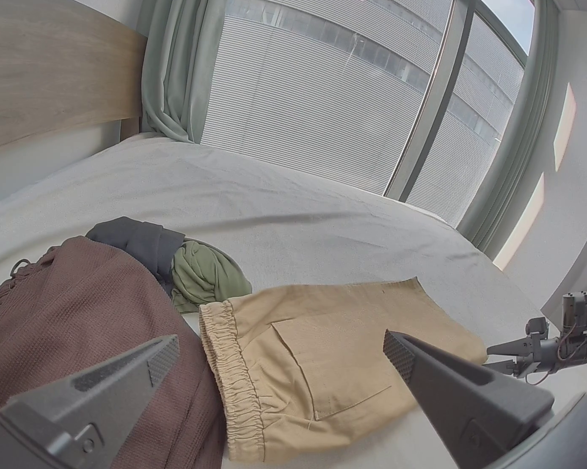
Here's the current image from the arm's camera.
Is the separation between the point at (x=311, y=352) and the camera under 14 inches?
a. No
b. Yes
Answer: b.
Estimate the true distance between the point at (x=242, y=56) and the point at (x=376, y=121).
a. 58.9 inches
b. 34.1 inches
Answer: b.
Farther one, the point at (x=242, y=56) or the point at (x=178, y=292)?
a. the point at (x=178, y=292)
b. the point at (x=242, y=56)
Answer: b.
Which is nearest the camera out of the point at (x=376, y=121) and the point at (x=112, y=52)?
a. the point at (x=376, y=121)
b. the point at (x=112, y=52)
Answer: b.
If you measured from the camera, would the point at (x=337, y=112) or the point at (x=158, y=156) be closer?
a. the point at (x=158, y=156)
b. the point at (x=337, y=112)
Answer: a.
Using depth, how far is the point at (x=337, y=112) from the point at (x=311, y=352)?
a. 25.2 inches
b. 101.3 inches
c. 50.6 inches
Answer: c.
